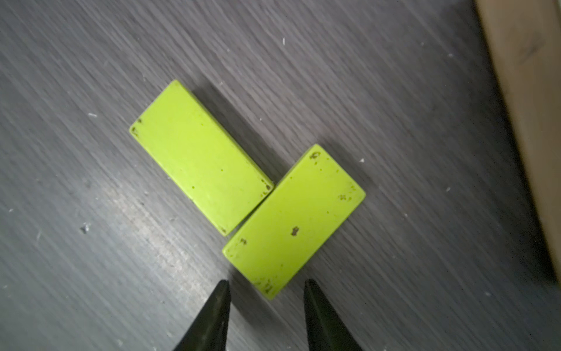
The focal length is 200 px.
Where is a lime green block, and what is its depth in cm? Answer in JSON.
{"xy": [178, 132], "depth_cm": 8.2}
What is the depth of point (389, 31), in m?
0.090
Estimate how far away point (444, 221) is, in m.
0.092
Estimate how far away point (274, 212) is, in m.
0.082
